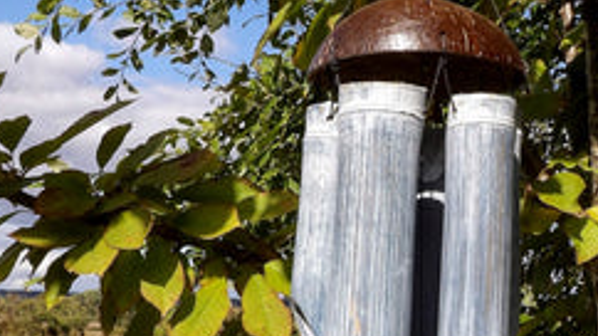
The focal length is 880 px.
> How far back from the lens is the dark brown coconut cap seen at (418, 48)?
51.7 cm
